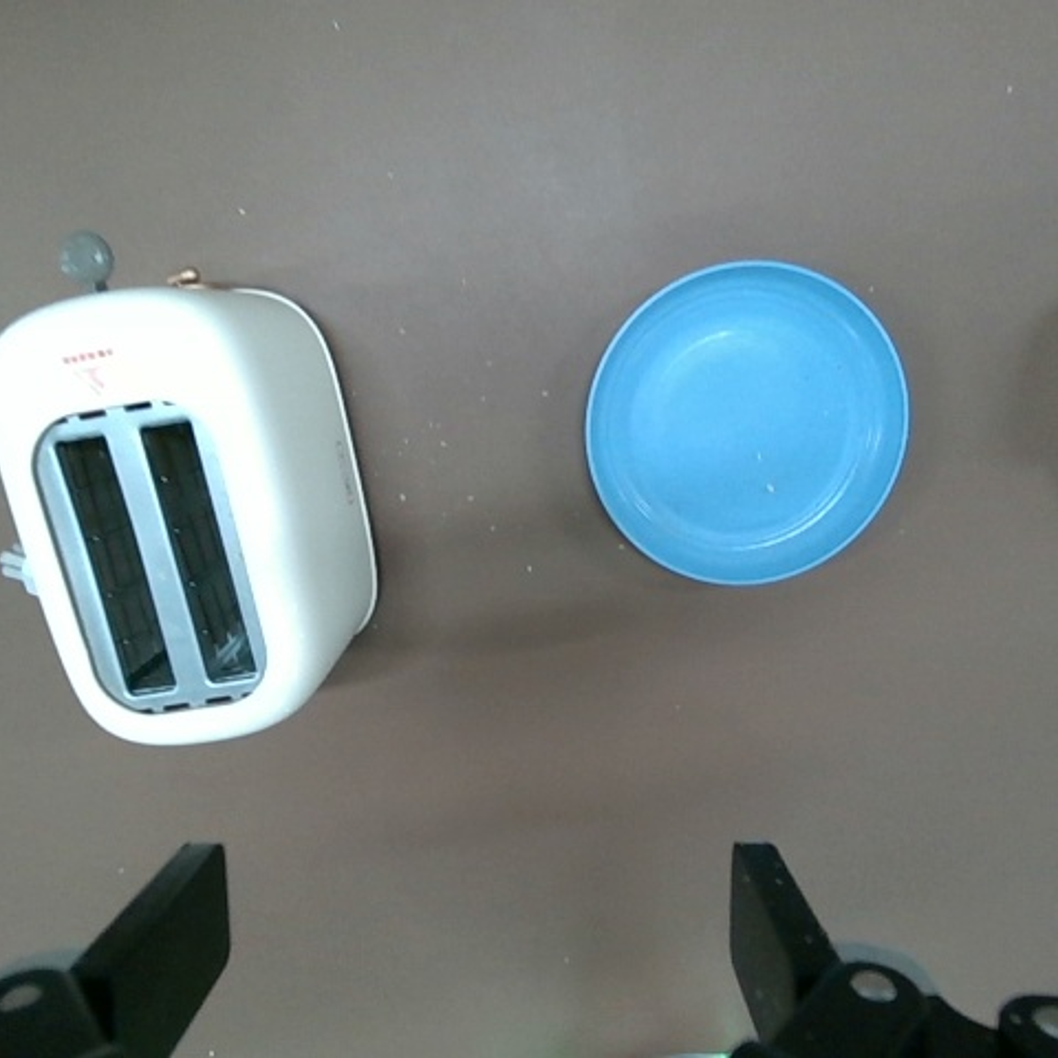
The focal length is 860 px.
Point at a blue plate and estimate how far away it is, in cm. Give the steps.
Pixel: (746, 402)
Edge pixels: (587, 423), (907, 423)
Span in the image = 907 - 587 = 320 px
Actual span ≈ 19.7 cm
Distance from the camera = focal length * actual span / span in the image = 860 * 19.7 / 320 = 52.9 cm
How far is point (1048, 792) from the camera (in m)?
0.61
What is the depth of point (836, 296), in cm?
51.0
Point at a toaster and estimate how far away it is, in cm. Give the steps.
Pixel: (168, 419)
Edge pixels: (148, 289), (221, 737)
Span in the image = sqrt((221 - 148)^2 + (737 - 289)^2) = 454 px
Actual span ≈ 21.6 cm
Distance from the camera = focal length * actual span / span in the image = 860 * 21.6 / 454 = 40.9 cm
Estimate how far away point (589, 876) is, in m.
0.63
